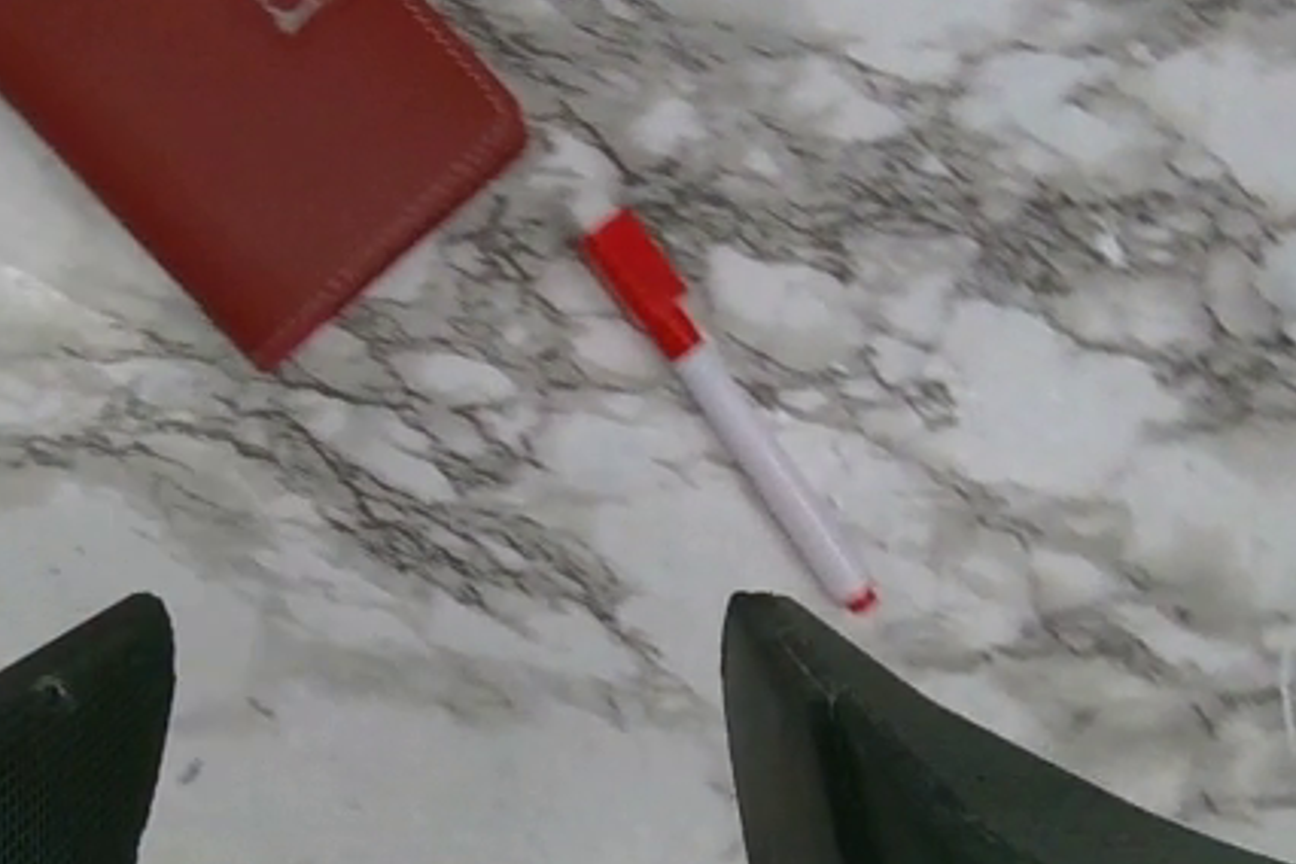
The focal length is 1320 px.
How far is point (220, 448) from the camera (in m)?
0.275
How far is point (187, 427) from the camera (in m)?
0.274
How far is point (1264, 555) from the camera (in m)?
0.321
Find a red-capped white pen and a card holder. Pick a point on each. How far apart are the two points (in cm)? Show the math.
Red-capped white pen: pixel (722, 403), depth ≈ 28.7 cm
Card holder: pixel (217, 44), depth ≈ 25.1 cm
Difference in the image plane ≈ 12.2 cm
Depth difference = 28.7 − 25.1 = 3.6 cm
Distance = √(difference in the image plane² + depth difference²) = √(12.2² + 3.6²) = 12.7 cm
